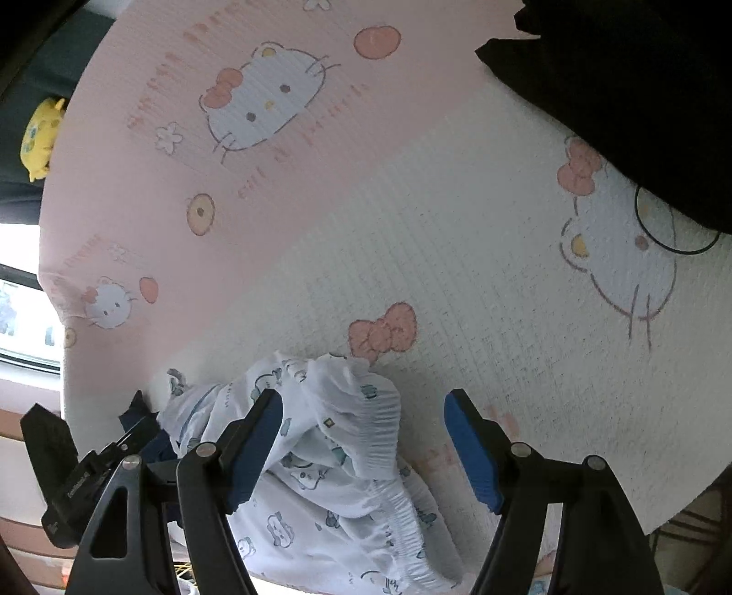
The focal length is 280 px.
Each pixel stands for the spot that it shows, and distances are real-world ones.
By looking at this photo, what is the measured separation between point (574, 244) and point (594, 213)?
28 mm

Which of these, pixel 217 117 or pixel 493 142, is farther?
pixel 217 117

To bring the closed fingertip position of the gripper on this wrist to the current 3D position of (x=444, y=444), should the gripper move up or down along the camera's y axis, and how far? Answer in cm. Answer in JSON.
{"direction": "down", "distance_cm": 4.5}

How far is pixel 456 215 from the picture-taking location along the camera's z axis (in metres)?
0.181

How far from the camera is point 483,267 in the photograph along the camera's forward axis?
0.543 ft

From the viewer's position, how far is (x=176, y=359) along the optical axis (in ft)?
1.287

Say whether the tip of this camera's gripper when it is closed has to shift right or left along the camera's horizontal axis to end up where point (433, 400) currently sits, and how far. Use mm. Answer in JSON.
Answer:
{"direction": "right", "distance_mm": 42}

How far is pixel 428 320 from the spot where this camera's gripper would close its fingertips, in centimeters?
7.3

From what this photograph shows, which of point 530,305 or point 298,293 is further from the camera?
point 298,293

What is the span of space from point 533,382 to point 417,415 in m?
0.076

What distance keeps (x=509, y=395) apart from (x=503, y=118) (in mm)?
207

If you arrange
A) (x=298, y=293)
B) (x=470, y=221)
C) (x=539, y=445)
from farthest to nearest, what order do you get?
(x=298, y=293) → (x=470, y=221) → (x=539, y=445)

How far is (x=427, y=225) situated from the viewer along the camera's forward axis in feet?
0.631

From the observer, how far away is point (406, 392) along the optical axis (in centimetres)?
18.0

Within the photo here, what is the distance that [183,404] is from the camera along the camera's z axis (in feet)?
0.783

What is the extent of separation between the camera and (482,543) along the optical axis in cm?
12.5

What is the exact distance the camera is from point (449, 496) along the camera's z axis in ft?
0.485

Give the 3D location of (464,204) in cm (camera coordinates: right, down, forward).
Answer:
(6.9, -7.6, 17.9)

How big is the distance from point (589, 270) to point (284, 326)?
24.5cm

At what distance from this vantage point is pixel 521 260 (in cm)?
15.2

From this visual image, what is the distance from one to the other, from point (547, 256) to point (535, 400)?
85 millimetres

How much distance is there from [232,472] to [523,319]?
0.525ft

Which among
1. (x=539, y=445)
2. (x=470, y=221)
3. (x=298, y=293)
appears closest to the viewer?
(x=539, y=445)

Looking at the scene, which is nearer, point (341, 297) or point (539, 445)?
point (539, 445)

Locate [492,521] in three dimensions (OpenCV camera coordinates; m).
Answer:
(0.079, 0.130, 0.127)

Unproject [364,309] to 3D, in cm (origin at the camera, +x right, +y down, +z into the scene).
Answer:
(0.0, -0.3, 20.9)

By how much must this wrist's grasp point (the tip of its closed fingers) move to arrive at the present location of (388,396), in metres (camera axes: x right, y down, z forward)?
(0.012, 0.011, 0.026)
